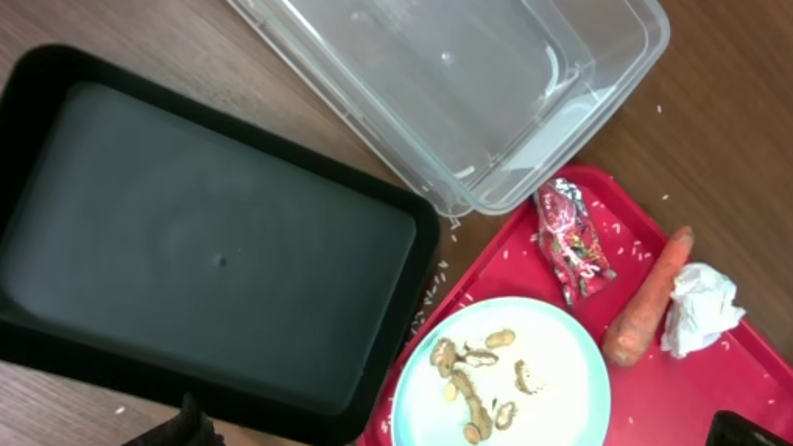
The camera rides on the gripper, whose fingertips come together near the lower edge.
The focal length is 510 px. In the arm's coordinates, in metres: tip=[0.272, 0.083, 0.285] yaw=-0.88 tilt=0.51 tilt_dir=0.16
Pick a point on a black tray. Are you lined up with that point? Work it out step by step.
Black tray: at (198, 264)
Where the gripper would land: (354, 292)
Error right in the image ≈ -0.106 m
Error up in the image ≈ 0.020 m
Image right, in the arm's axes = (cos(yaw), sin(yaw)) = (cos(-0.88), sin(-0.88)) = (0.637, -0.771)
Image up, in the arm's axes = (-sin(yaw), cos(yaw)) = (0.771, 0.637)
Move = error right × image right + error up × image up = -0.106 × (0.637, -0.771) + 0.020 × (0.771, 0.637) = (-0.052, 0.094) m
New position = tip + move = (0.272, 0.083) + (-0.052, 0.094) = (0.220, 0.177) m
Length of the move = √((-0.052)² + 0.094²) = 0.107 m
Lined up (within 0.02 m)? 0.107 ≥ 0.02, so no
